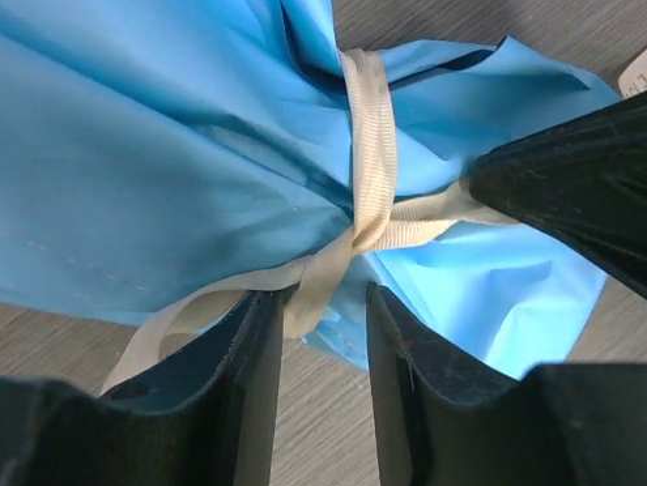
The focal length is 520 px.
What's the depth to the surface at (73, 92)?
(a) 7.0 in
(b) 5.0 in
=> b
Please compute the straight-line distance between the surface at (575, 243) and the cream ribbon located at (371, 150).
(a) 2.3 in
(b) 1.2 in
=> a
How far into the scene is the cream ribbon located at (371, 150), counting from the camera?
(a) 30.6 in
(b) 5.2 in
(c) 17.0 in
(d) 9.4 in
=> b
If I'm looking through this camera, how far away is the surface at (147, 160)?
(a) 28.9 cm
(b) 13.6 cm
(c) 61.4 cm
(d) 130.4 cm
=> b
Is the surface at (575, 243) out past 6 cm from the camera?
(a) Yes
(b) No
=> a
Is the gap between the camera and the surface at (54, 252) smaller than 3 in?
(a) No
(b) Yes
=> a
